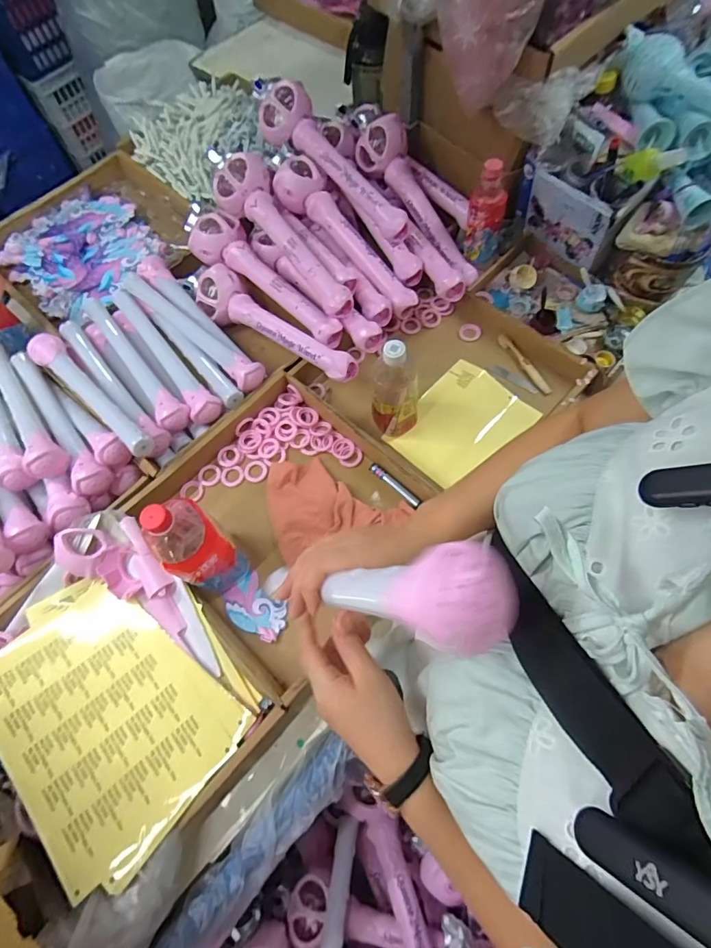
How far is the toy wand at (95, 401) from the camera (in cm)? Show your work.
Edge pixels: (33, 336), (151, 454)
Real size ~ 26.3 cm
Apparent size = sqrt((151 - 33)**2 + (454 - 336)**2) = 167 px
Focal length ~ 450 px
Distance = focal length * real size / apparent size = 450 * 26.3 / 167 = 70.9 cm
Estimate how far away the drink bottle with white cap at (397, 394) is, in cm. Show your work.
Edge pixels: (397, 339), (393, 437)
Real size ~ 14.9 cm
Apparent size = sqrt((397 - 393)**2 + (437 - 339)**2) = 98 px
Distance = focal length * real size / apparent size = 450 * 14.9 / 98 = 68.4 cm
